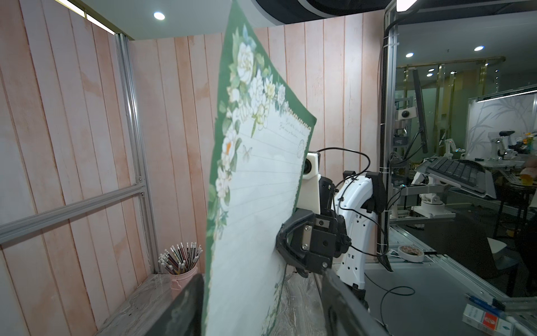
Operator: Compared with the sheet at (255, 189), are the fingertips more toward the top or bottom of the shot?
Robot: Bottom.
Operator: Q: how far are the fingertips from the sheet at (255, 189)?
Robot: 0.05 m.
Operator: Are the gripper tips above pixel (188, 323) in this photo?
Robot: Yes.
